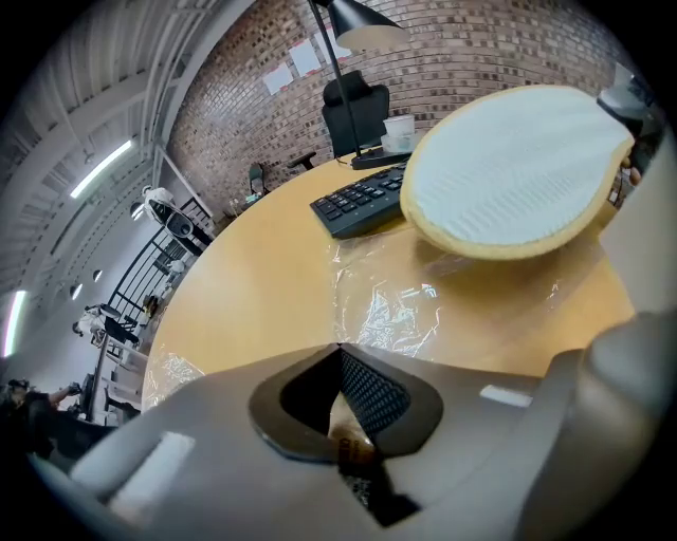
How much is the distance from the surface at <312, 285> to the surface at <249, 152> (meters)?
2.538 m.
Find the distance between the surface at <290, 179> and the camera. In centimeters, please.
190.7 cm.
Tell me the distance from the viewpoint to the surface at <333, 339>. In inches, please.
4.7 in.
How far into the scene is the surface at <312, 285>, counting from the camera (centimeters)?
16.1 cm.
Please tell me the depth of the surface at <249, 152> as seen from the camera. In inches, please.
68.2 in.
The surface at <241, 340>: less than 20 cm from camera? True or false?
True.
